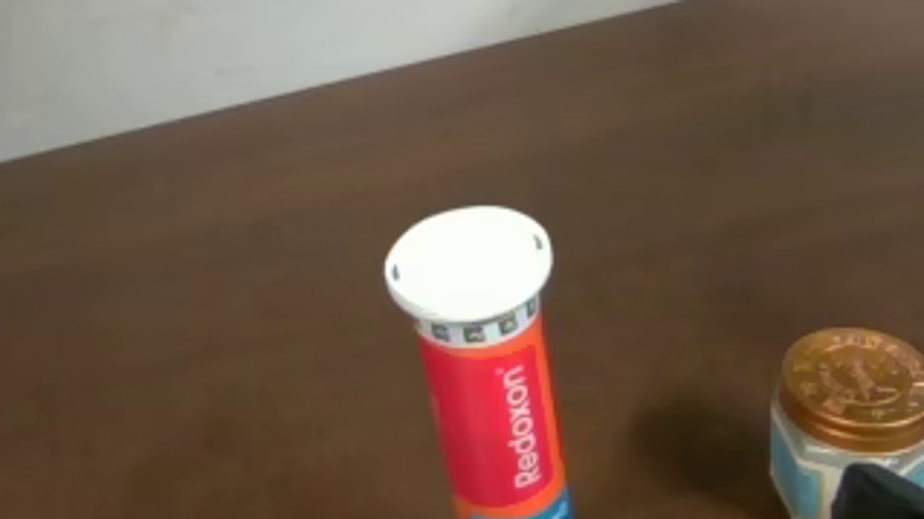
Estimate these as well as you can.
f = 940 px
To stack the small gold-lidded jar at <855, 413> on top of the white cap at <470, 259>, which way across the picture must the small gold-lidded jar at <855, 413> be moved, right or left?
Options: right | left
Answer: left
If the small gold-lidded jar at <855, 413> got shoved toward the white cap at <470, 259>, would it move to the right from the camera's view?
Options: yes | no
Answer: no
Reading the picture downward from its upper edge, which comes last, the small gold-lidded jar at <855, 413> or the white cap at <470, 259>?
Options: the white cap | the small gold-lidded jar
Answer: the small gold-lidded jar
